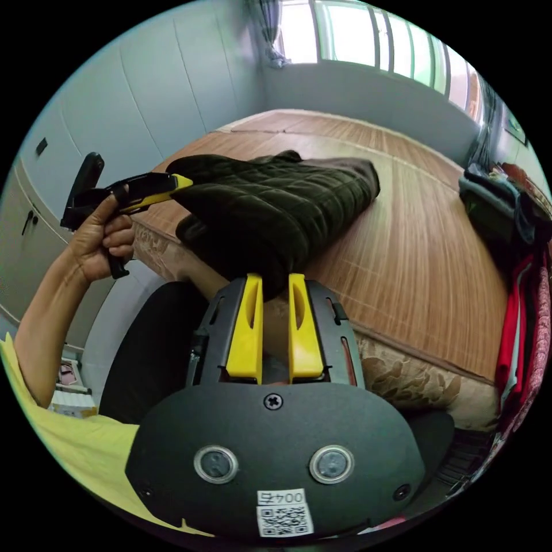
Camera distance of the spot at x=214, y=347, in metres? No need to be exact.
0.07
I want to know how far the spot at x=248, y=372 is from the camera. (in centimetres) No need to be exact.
6
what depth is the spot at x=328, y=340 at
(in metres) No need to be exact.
0.07
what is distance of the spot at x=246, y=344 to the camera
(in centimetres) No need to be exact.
7
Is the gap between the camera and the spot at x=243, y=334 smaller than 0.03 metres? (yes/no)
no
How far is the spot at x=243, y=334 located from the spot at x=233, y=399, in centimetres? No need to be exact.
3
